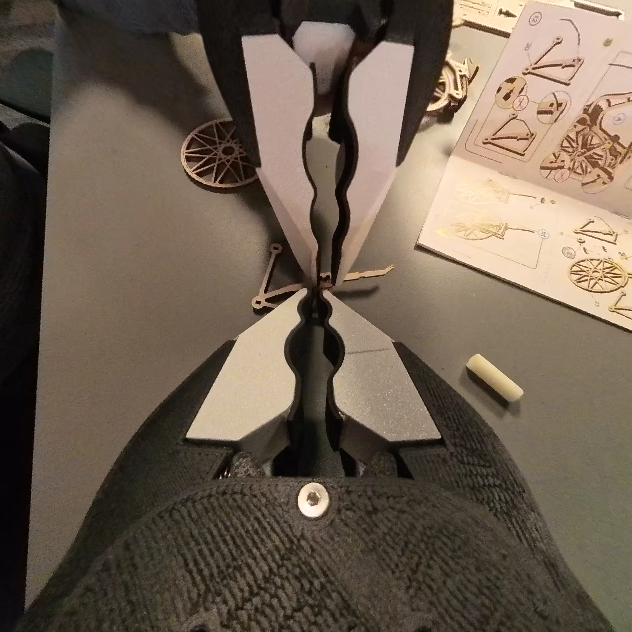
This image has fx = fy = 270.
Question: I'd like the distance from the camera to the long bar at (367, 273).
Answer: 16.2 centimeters

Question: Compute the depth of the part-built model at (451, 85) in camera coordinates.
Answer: 21.2 centimeters

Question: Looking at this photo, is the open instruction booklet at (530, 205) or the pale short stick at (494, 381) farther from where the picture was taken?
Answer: the open instruction booklet

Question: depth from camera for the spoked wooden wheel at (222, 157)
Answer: 18.9 centimeters

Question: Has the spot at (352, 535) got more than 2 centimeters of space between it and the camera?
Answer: yes

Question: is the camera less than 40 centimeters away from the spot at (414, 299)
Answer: yes

